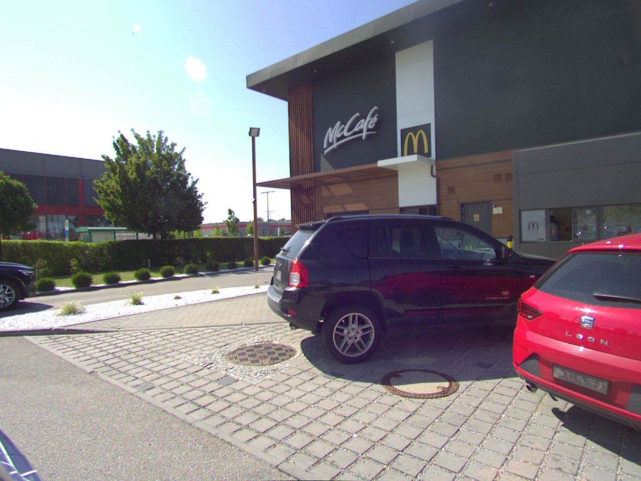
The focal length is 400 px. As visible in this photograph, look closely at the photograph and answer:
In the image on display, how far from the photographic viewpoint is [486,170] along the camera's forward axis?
14.4 meters

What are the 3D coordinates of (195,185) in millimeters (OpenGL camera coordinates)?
(-5984, 2567, -19014)

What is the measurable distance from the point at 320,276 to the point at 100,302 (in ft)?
25.4

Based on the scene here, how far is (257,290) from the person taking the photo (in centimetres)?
1042

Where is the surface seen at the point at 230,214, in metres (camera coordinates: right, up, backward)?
(-13.49, 3.77, -59.88)

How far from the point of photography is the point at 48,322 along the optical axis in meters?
6.84

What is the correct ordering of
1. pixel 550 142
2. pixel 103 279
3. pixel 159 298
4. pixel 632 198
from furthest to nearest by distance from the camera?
1. pixel 103 279
2. pixel 550 142
3. pixel 632 198
4. pixel 159 298

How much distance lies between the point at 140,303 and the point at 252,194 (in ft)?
29.9

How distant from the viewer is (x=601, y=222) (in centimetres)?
1149

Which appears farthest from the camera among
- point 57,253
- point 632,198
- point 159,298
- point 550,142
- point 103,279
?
point 57,253

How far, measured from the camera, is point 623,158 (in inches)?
437

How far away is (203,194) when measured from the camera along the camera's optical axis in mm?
19665

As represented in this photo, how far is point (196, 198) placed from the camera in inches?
799

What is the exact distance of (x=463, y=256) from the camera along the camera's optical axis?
547cm

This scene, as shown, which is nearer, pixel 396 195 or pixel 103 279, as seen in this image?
pixel 103 279

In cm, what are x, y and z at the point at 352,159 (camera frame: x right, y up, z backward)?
(145, 354, -1805)

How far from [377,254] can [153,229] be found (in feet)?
55.7

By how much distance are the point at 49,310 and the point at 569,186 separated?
14.0 metres

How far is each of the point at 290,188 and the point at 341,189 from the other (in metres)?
3.53

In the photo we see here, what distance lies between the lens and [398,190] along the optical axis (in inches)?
654

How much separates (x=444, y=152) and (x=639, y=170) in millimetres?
6055

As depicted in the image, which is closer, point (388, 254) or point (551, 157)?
point (388, 254)

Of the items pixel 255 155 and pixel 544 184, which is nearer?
pixel 544 184
